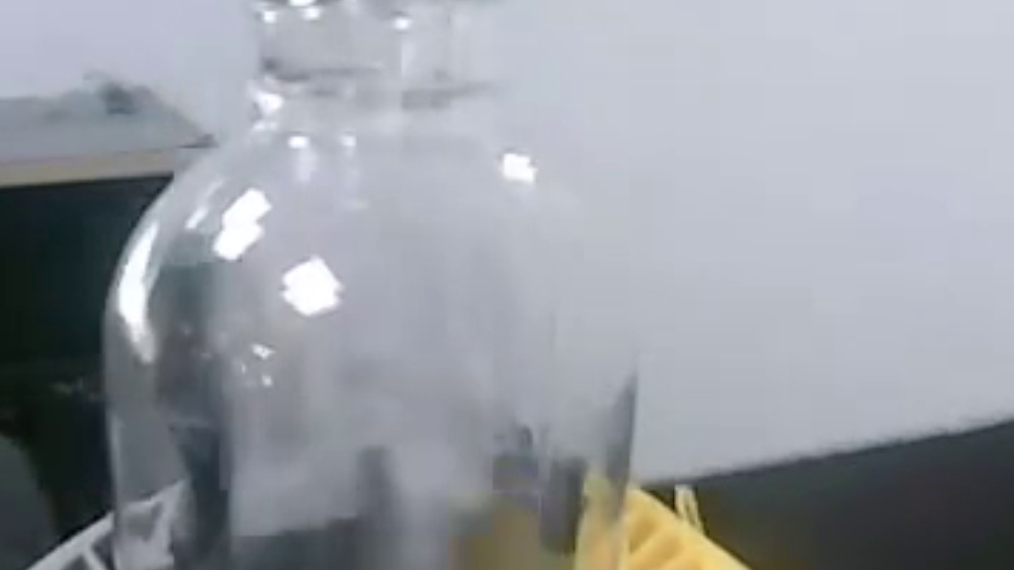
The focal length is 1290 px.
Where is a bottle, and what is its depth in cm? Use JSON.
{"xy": [374, 380], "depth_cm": 9.1}
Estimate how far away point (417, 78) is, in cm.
9.5
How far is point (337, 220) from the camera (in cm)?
9.3
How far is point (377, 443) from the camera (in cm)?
9.2
